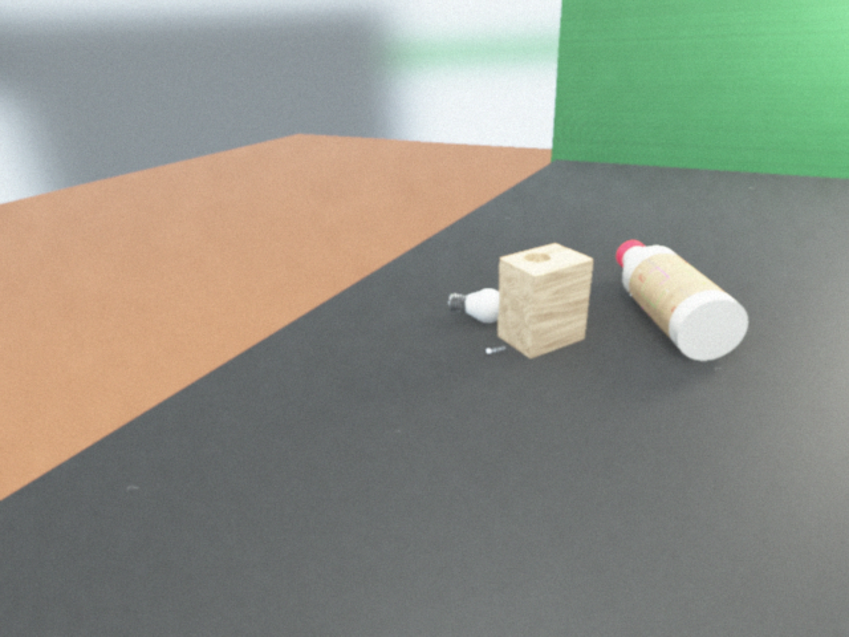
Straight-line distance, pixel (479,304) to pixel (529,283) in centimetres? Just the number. 8
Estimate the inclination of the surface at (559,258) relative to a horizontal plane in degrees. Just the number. 0
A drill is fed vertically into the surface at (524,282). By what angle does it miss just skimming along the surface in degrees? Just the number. 0
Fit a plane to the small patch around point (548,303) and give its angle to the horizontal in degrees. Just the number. 90
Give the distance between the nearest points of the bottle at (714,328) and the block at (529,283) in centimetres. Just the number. 6
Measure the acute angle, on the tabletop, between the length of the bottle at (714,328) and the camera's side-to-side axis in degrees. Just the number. 88
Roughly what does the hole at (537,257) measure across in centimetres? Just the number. 2
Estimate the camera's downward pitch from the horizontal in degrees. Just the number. 28
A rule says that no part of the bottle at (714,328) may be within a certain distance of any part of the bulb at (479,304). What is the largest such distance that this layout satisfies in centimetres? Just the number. 12
